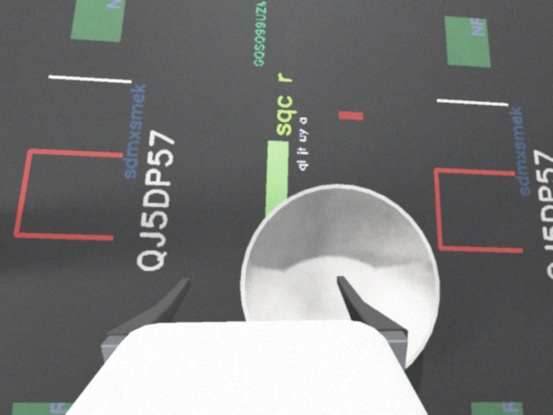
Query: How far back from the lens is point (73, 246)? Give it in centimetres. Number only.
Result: 22.9
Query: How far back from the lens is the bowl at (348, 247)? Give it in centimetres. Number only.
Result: 23.9
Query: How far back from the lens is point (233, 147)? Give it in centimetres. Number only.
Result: 25.0
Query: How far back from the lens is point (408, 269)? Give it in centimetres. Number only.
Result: 22.3
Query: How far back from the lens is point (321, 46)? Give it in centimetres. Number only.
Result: 27.0
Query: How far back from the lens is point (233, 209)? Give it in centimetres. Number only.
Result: 24.2
